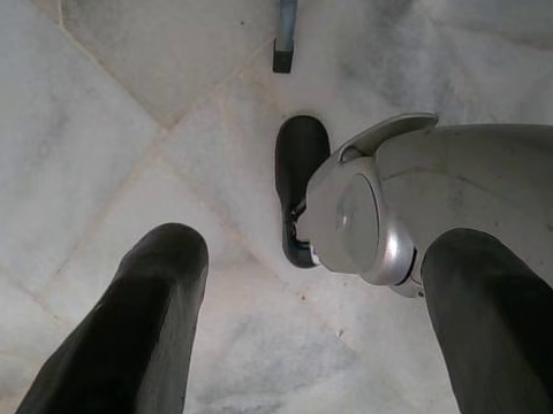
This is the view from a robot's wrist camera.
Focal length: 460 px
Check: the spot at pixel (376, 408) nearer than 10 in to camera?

No.

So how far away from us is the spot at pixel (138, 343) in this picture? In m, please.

0.063 m.

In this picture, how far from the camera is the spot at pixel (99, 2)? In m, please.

0.555 m.

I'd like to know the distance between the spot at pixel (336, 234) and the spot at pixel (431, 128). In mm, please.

107 mm.

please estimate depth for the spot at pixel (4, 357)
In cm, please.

62.5 cm.

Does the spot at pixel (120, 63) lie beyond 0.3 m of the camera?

Yes.

